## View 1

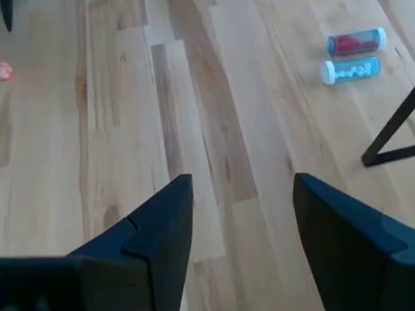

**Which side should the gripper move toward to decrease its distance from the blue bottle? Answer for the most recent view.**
right

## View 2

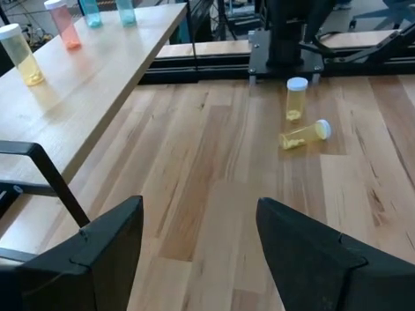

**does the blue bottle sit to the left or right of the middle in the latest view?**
left

